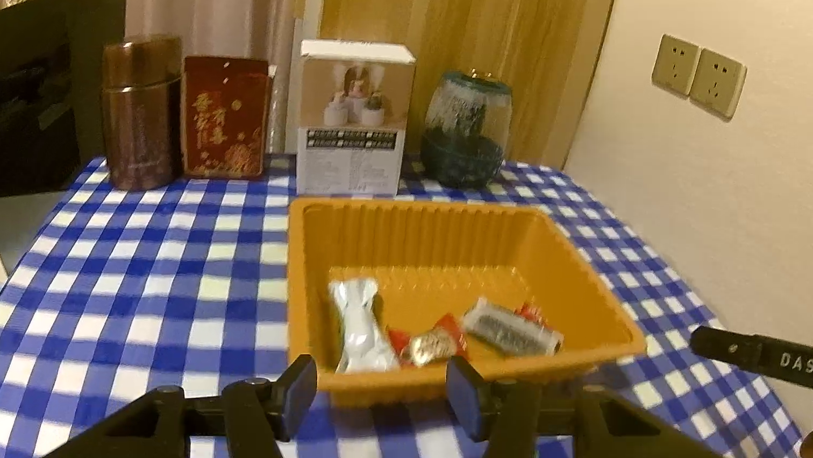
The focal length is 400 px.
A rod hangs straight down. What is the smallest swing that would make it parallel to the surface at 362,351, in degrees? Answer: 66
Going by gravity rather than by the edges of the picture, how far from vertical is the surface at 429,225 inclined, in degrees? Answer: 16
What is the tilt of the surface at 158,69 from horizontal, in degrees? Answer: 80
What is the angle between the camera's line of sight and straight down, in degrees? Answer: 58
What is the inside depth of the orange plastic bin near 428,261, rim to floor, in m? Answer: 0.06
